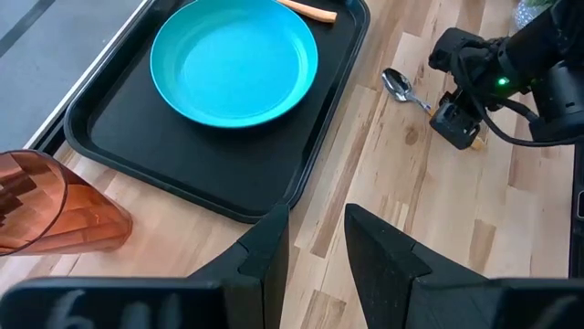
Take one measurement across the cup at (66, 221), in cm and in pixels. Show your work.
True size ≈ 8.2 cm
Edge pixels: (66, 167), (66, 253)
Apparent size = 253 - 167 = 86 px
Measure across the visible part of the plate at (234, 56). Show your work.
True size ≈ 25.1 cm
Edge pixels: (151, 63), (317, 63)
Apparent size = 317 - 151 = 166 px
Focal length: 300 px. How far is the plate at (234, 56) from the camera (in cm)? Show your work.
Depth = focal length × true size / apparent size = 300 × 25.1 / 166 = 45.4 cm
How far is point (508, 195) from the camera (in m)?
0.439
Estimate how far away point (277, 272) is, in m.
0.074
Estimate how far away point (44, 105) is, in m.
1.425
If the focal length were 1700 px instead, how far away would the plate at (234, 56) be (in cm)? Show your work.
Depth = focal length × true size / apparent size = 1700 × 25.1 / 166 = 257.0 cm
